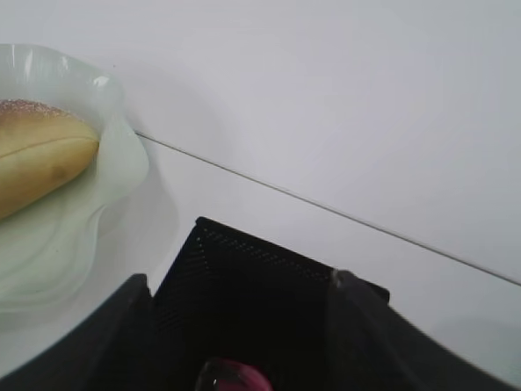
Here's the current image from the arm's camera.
Is the bread still farther away than 20 centimeters along the line the tool tip is pointing?
=> Nope.
Is the bread positioned to the left or right of the gripper in this frame?
=> Left.
How far to go forward till I'm level with the plate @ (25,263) (cm)? No need to be exact.
=> 13 centimeters.
is the gripper right of the plate
=> Yep.
